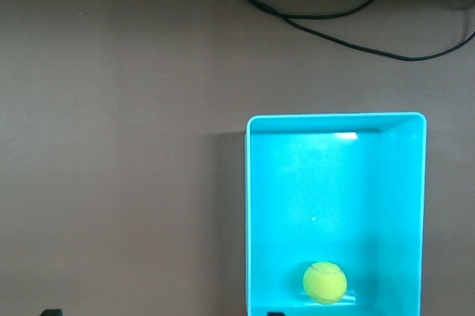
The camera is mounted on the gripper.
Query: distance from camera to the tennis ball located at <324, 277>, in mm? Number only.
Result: 531
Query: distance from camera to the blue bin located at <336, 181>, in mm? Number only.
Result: 567
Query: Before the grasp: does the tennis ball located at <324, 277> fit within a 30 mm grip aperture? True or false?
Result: false
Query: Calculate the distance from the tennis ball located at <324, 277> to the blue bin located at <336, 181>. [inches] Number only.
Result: 6.2
